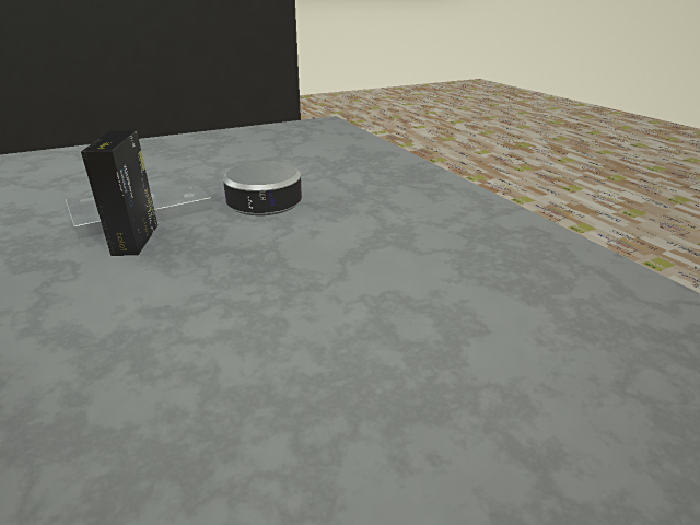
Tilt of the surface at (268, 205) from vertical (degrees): 0
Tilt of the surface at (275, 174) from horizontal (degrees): 0
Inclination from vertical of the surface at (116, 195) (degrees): 0
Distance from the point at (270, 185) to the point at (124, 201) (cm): 14
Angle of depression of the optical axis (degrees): 30
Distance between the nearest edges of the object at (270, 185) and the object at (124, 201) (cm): 8
